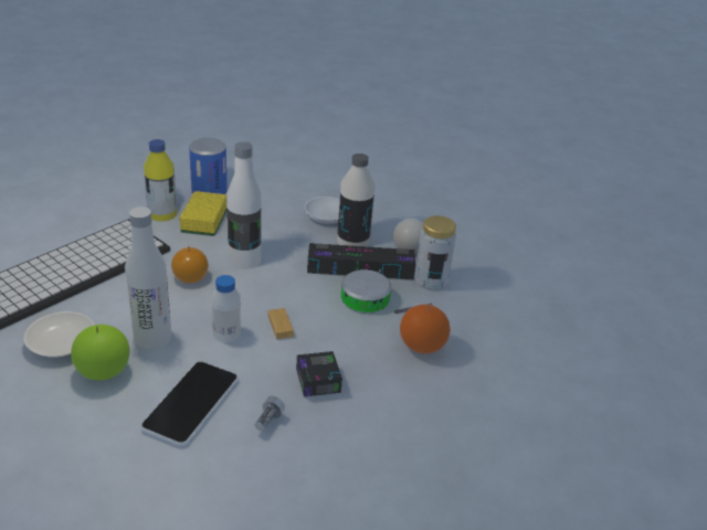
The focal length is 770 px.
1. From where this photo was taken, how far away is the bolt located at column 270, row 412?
107 cm
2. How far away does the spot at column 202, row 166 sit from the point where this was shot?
152 cm
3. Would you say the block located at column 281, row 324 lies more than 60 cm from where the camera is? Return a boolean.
true
